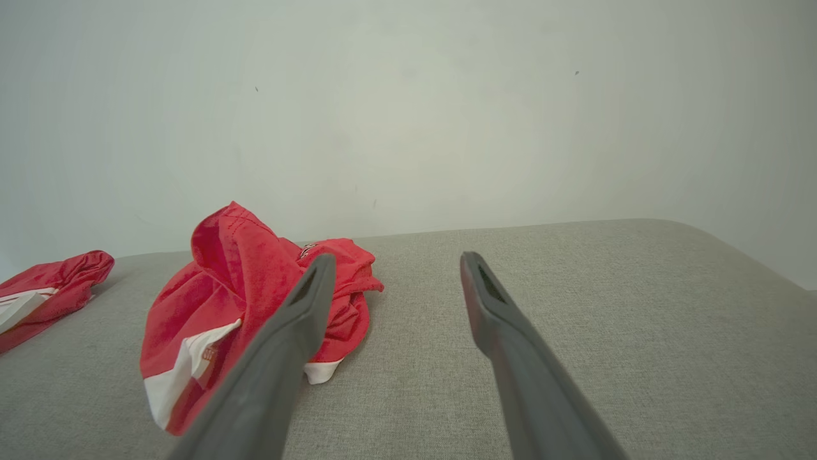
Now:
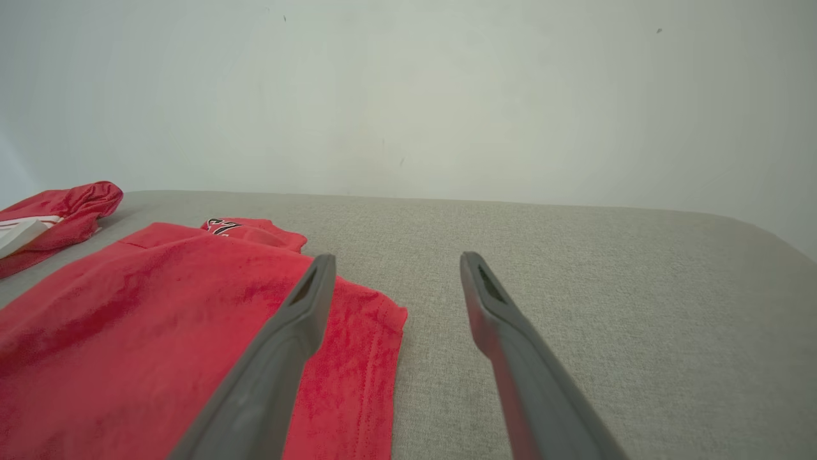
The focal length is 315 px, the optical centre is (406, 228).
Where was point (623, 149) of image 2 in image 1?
[565, 172]
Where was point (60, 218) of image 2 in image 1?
[55, 290]
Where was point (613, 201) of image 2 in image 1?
[566, 217]
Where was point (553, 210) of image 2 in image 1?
[510, 231]
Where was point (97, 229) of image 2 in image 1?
[91, 296]
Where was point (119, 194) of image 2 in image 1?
[110, 261]
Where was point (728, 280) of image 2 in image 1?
[657, 271]
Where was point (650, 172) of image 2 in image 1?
[592, 189]
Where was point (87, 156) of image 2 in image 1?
[64, 228]
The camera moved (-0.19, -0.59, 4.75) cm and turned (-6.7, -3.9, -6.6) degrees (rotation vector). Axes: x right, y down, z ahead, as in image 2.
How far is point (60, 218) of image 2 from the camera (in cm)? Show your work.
Same point in image 1: (55, 290)
Lens distortion: too large to triangulate
Estimated depth: about 36.8 cm
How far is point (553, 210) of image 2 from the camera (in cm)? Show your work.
Same point in image 1: (510, 231)
Lens distortion: small
Corrected for the turn = (510, 231) rotated by (6.7, 3.9, 6.6) degrees = (536, 207)
Parallax in x = 536 - 553 = -17 px
Pixels from centre = 536 - 406 = 130 px
Depth = (focal length * move right - pixels from centre * move ahead) / parallax = (315 * (-0.19) - 130 * 4.75) / (-17) = (-59.85 - 617.5) / (-17) = -677.35 / (-17) = 39.8 cm
